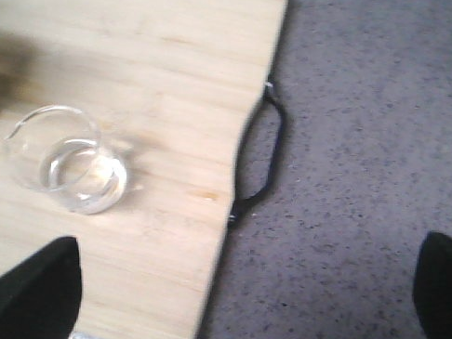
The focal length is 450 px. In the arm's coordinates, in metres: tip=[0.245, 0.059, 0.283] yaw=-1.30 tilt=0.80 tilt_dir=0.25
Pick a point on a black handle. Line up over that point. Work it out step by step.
Black handle: at (241, 204)
Where the gripper would land: (255, 318)
Error right in the image: about -0.008 m
Error up in the image: about 0.066 m
Image right, in the arm's axes = (cos(yaw), sin(yaw)) = (cos(-1.30), sin(-1.30)) = (0.267, -0.964)
Image up, in the arm's axes = (-sin(yaw), cos(yaw)) = (0.964, 0.267)
Move = error right * image right + error up * image up = -0.008 * (0.267, -0.964) + 0.066 * (0.964, 0.267) = (0.061, 0.025) m
Goal = tip + move = (0.245, 0.059) + (0.061, 0.025) = (0.306, 0.084) m
Distance to move = sqrt(0.061^2 + 0.025^2) = 0.066 m
Lined up to begin with (within 0.02 m)? 0.066 >= 0.02, so no
